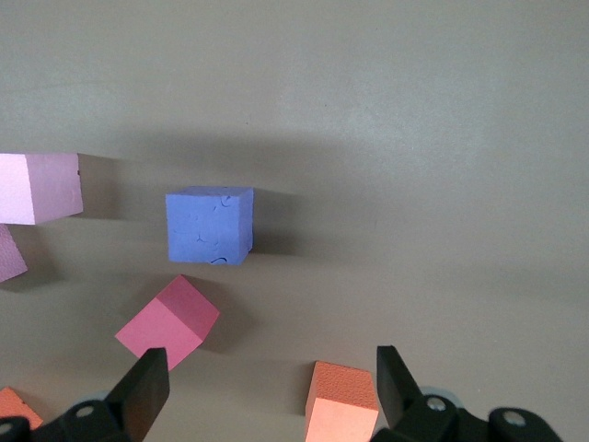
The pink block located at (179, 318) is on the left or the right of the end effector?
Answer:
That's left.
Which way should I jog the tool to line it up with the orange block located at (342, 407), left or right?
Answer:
The orange block located at (342, 407)? right.
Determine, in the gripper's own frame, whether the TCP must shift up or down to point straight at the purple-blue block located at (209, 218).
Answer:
The gripper should go up.
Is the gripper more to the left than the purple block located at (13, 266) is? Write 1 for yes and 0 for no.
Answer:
0
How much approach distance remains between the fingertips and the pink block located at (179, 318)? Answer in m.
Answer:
Close to 0.152 m.
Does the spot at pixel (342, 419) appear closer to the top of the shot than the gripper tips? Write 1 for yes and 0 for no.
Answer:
0.
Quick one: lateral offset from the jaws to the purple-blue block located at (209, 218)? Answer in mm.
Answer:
I'd say 60 mm left.
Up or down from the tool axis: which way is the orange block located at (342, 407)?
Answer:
Go down.
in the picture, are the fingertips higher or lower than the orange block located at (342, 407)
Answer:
In the picture, the fingertips appear higher than the orange block located at (342, 407).
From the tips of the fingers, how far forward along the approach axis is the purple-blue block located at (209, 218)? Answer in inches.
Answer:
I'd say 5.4 in.
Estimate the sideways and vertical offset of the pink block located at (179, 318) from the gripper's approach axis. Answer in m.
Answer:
The gripper should go 0.093 m left and 0.044 m down.
